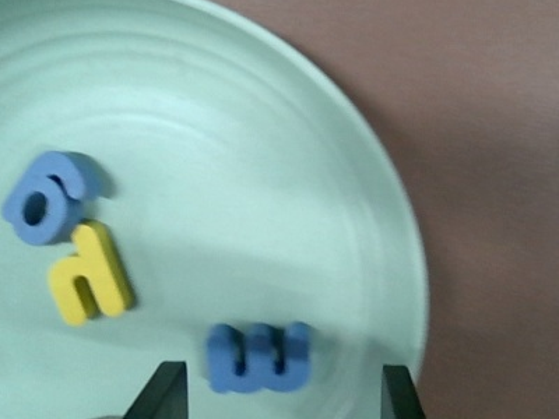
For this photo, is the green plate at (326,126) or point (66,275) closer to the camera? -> It's the green plate at (326,126).
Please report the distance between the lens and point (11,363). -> About 0.211 m.
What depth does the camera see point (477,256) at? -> 0.188 m, roughly.
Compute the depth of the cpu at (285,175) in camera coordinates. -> I don't see any cpu in this image.
